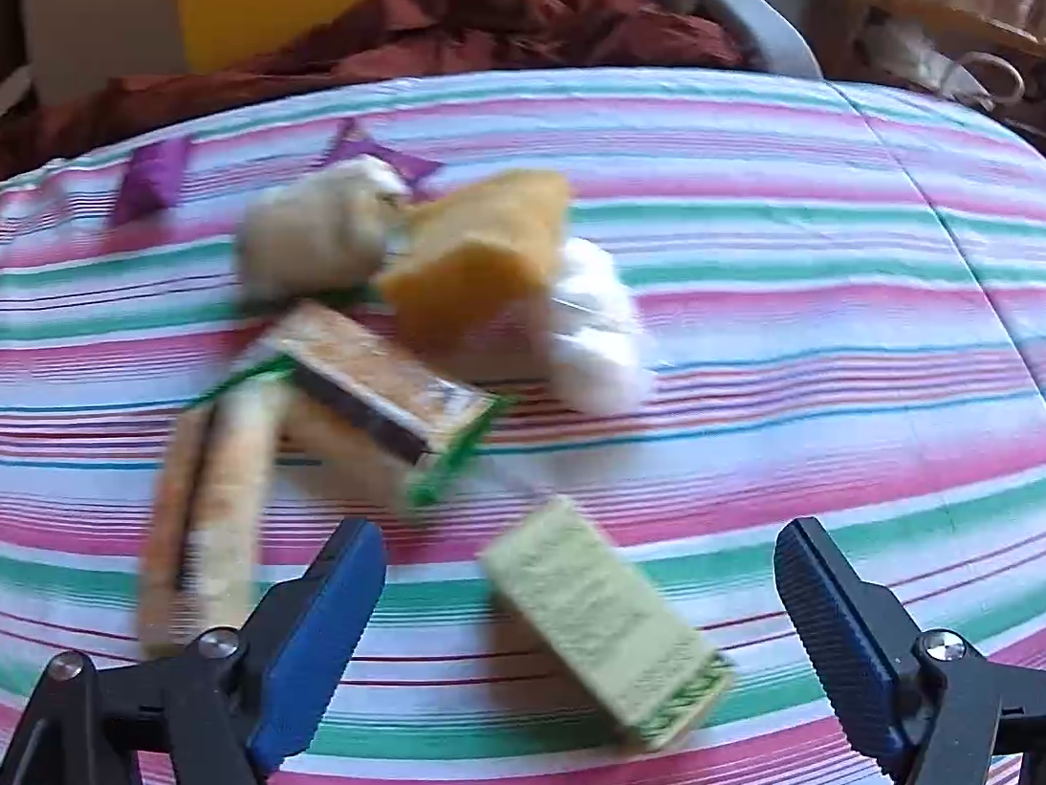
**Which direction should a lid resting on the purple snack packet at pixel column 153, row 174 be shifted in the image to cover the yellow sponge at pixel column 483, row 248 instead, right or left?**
Right

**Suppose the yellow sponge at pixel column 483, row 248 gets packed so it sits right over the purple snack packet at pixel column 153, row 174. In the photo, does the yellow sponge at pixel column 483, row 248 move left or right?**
Left

